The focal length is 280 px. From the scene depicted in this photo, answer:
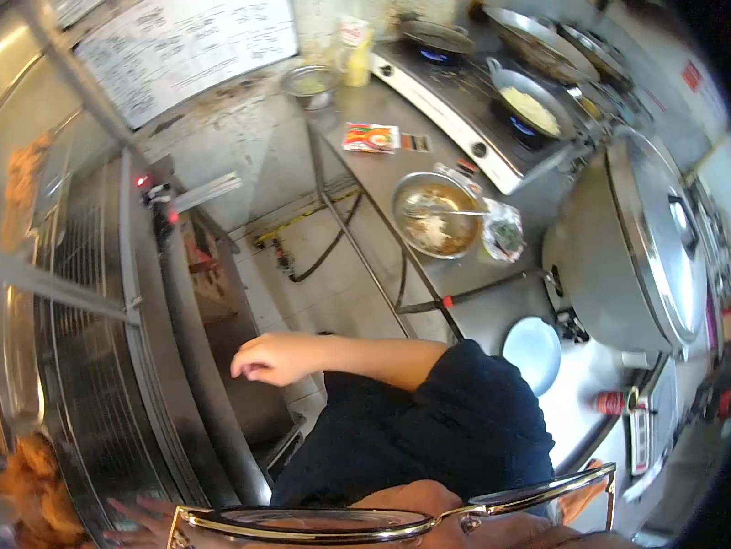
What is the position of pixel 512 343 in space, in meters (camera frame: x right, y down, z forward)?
(0.344, 0.154, 0.575)

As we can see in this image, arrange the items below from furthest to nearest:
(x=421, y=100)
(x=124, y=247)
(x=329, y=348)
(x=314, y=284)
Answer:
(x=314, y=284), (x=421, y=100), (x=124, y=247), (x=329, y=348)

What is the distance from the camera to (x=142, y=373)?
367mm

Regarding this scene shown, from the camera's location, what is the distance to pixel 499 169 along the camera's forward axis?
0.655 meters

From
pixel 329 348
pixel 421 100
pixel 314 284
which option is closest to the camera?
pixel 329 348

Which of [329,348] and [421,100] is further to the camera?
[421,100]

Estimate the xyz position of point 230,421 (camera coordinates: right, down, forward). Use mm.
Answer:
(-281, 320, 498)

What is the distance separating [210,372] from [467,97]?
3.252 ft

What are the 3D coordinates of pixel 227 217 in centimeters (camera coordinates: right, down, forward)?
(-61.0, -26.0, 113.3)

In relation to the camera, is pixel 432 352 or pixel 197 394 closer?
pixel 432 352

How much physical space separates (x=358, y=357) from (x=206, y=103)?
2.834 feet

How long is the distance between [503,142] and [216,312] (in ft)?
3.542

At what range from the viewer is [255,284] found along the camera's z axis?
136.7cm

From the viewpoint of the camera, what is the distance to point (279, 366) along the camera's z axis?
32.8 cm

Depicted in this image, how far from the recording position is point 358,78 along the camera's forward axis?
0.791m

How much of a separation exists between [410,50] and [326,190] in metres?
0.837

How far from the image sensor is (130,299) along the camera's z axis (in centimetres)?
39.3

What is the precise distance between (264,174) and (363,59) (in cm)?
64.3

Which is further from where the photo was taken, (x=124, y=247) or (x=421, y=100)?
(x=421, y=100)

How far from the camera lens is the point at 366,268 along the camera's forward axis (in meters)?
1.332

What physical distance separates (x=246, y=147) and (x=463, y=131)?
77.4cm

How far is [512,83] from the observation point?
590 millimetres

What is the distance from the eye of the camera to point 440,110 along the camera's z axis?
0.686m
